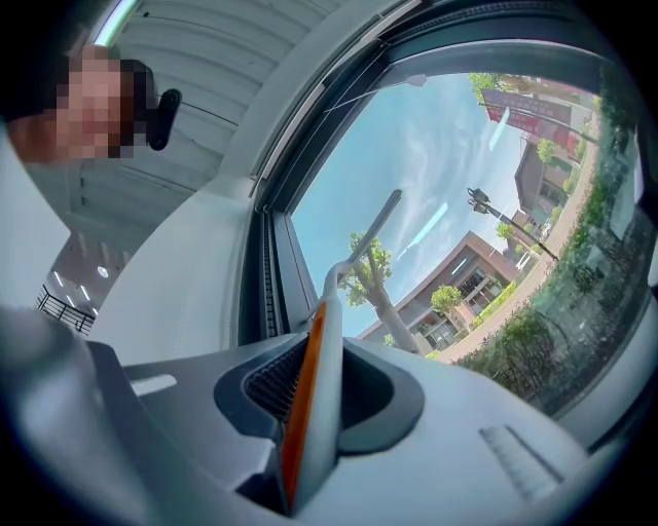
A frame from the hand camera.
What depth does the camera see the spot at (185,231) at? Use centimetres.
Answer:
32.3 centimetres
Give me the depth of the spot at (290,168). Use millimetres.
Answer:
471 millimetres
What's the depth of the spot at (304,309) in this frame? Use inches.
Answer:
10.9 inches
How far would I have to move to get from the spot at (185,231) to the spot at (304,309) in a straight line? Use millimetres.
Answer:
374 millimetres
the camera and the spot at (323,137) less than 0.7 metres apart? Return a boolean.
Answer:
True
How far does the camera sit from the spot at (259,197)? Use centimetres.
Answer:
54.8 centimetres
